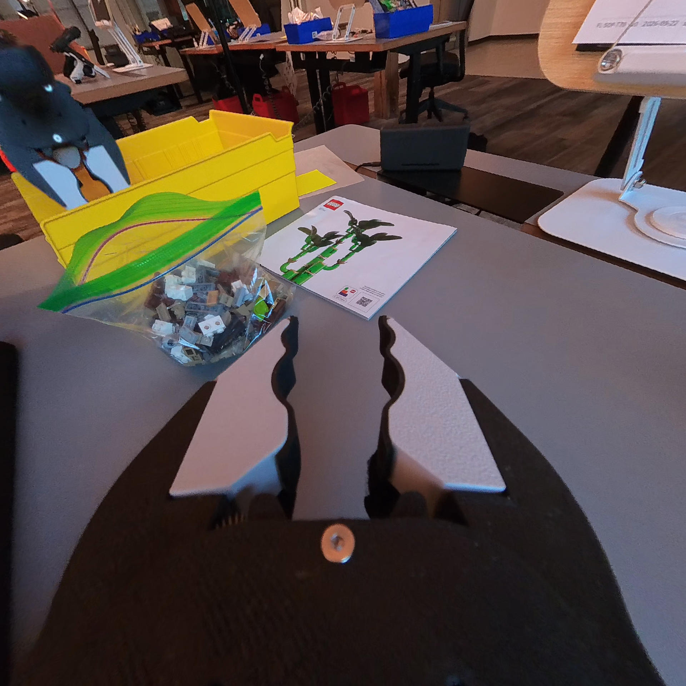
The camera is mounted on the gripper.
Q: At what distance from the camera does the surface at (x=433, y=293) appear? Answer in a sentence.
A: The surface at (x=433, y=293) is at a depth of 27.8 centimeters.
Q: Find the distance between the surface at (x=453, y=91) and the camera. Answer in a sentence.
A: Relative to the camera, the surface at (x=453, y=91) sits at a depth of 350.7 centimeters.
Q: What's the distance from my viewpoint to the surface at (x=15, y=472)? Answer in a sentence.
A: The distance from the camera to the surface at (x=15, y=472) is 20.8 centimeters.
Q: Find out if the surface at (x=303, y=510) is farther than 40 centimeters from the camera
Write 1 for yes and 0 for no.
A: 0
